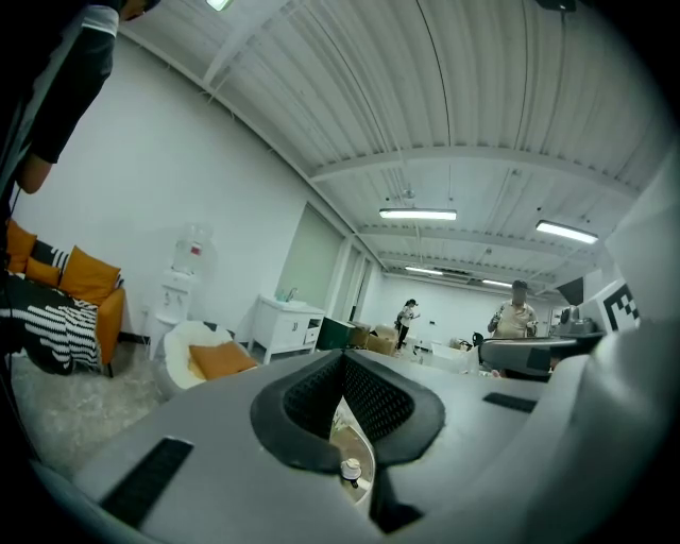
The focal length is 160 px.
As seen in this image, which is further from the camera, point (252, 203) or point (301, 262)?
point (301, 262)

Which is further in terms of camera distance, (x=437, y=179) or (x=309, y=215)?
(x=309, y=215)

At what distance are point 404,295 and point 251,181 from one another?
5.24 meters

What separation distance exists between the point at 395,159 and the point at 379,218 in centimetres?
165.2

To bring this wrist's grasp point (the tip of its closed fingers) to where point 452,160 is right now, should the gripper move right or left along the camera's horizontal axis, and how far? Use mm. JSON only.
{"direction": "right", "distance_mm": 1106}

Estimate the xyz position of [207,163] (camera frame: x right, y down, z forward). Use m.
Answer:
(-1.362, -1.103, 1.180)

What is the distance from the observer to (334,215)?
10.306ft

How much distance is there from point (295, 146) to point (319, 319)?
256.6 cm

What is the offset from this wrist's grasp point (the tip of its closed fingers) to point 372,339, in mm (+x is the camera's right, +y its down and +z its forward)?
(670, 1410, 3054)

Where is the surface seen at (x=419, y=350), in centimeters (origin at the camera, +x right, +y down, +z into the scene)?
(243.5, 247.8, 433.7)

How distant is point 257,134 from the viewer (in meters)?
1.53

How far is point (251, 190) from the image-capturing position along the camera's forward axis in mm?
1674

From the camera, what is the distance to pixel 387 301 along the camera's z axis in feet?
17.67

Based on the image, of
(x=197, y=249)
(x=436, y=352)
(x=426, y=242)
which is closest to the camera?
(x=197, y=249)

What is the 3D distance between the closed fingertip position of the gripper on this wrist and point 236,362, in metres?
1.55

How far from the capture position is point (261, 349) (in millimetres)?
2023

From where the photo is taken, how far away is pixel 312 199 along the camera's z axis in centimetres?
257.4

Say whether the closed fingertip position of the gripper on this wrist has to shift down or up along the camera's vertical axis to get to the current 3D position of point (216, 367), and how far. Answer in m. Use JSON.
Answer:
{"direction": "down", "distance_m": 0.687}

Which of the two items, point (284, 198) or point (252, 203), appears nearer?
point (252, 203)

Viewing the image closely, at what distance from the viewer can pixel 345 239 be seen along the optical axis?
12.128 feet

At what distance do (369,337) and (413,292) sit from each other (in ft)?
9.05

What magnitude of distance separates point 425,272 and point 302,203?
4189mm

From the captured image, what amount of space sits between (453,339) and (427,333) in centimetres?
82.3

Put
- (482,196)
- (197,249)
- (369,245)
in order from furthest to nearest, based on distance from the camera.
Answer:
(369,245)
(482,196)
(197,249)

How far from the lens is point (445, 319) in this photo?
173.92 inches

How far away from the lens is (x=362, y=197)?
263.0cm

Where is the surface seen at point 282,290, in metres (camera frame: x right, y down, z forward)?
(-0.870, 0.312, 2.309)
